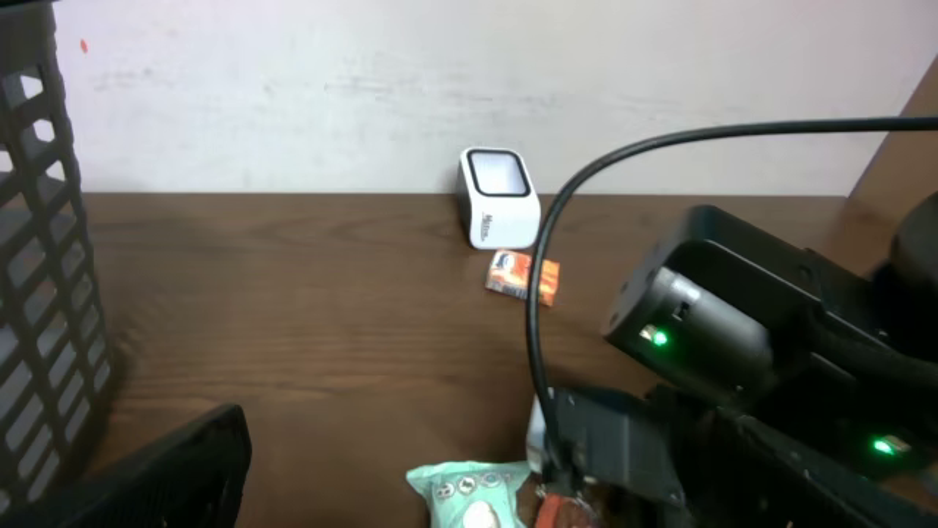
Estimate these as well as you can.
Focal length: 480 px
For the tool tip to get to the teal packet @ x=466, y=490, move it 0cm left, 19cm down and 14cm forward.
By my estimate, the small orange packet @ x=509, y=269 is 52cm from the camera.
The off-center distance of the small orange packet @ x=509, y=269 from the gripper centerline is 4cm right.
